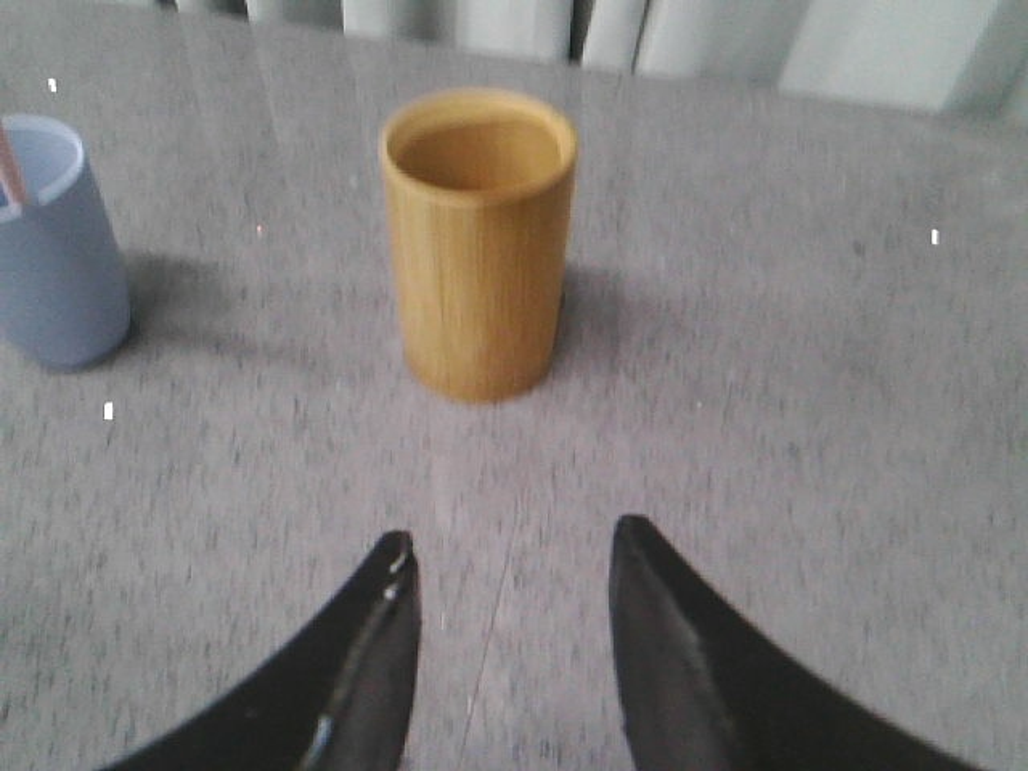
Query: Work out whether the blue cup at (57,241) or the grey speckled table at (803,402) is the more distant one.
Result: the grey speckled table
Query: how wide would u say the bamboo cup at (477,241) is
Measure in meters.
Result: 0.074 m
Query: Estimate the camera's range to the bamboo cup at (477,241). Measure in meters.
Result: 0.298 m
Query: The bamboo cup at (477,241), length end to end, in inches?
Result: 5.6 in
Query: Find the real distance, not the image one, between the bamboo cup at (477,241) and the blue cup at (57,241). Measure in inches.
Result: 7.3 in
